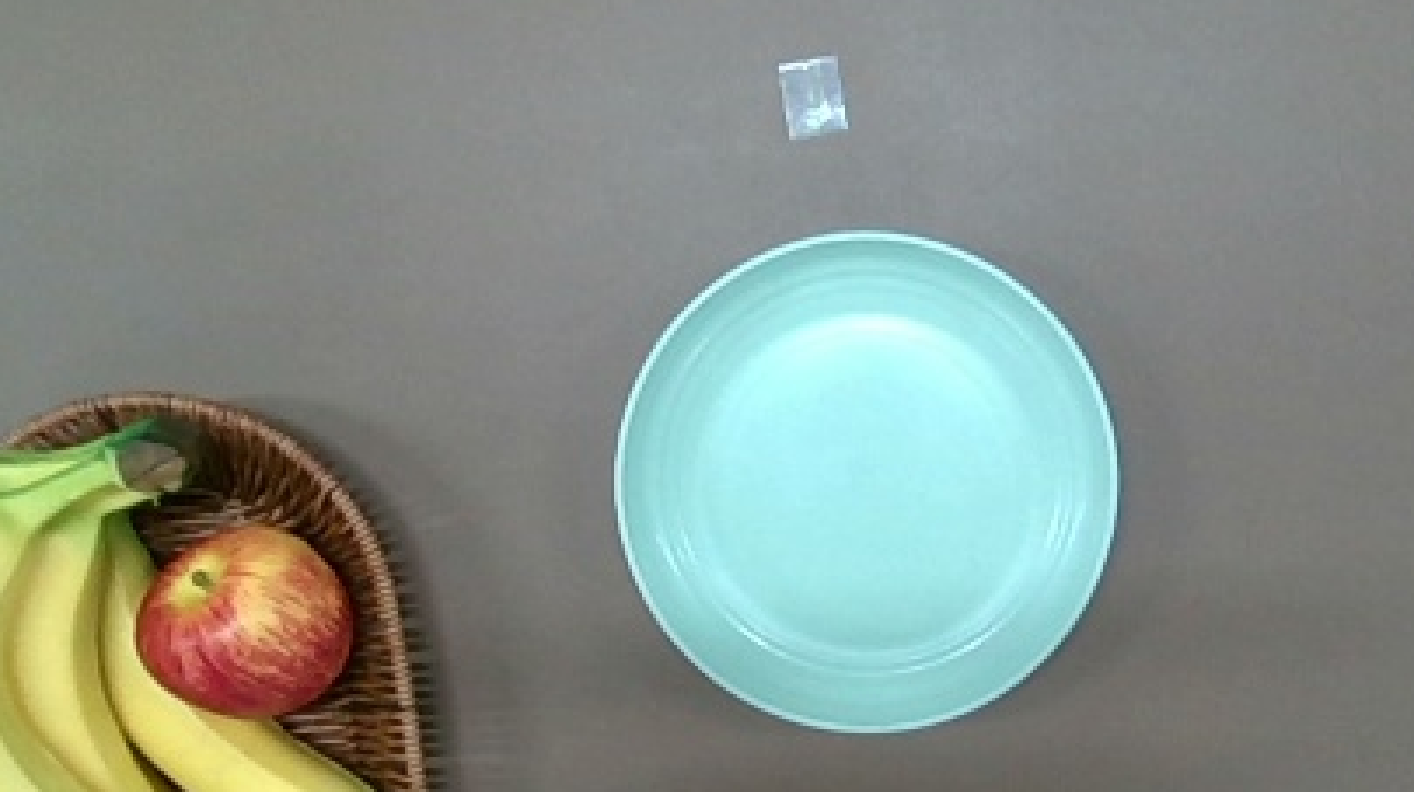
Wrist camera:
Question: Is the width of the plate at <871, 483> under 30 centimetres?
A) No B) Yes
Answer: B)

Question: Image-space vertical direction needed to move the small pale scrap onto the plate at <871, 483>: up or down?
A) up B) down
Answer: B)

